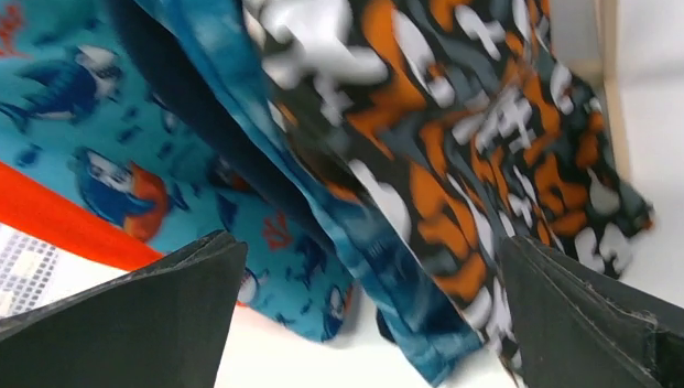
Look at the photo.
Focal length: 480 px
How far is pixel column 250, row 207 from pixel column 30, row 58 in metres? 0.195
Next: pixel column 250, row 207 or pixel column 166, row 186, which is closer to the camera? pixel column 166, row 186
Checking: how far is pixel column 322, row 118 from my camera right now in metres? 0.177
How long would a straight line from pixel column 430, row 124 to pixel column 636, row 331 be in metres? 0.178
